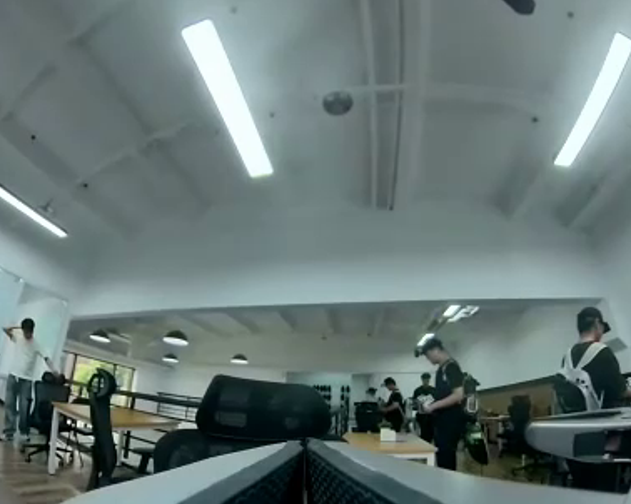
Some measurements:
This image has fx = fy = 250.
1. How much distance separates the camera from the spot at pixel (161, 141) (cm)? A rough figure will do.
273 cm
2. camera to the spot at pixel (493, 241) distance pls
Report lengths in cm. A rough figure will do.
273 cm
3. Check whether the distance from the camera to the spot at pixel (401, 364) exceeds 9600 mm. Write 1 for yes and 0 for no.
0
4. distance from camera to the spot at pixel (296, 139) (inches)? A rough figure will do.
108 in
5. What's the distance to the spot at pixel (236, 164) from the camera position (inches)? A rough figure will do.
121 in
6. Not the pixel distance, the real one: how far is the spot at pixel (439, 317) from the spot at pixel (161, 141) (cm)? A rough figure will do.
530 cm
